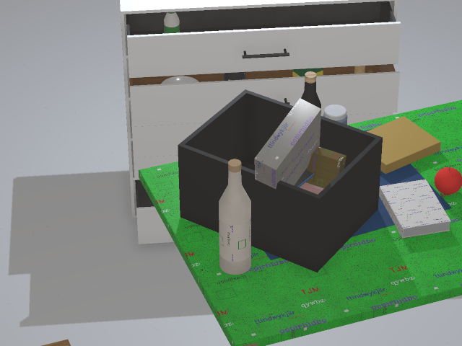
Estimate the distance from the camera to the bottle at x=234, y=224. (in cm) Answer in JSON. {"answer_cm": 343}
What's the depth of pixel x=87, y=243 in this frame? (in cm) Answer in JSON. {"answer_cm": 500}
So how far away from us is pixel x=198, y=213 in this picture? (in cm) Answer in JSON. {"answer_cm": 366}
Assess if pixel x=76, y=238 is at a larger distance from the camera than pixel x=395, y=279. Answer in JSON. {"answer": true}
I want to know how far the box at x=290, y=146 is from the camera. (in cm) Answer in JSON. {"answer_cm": 342}
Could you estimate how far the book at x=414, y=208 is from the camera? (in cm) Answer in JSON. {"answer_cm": 368}
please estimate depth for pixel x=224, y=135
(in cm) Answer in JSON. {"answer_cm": 374}
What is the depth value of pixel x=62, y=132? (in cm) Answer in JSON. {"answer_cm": 555}
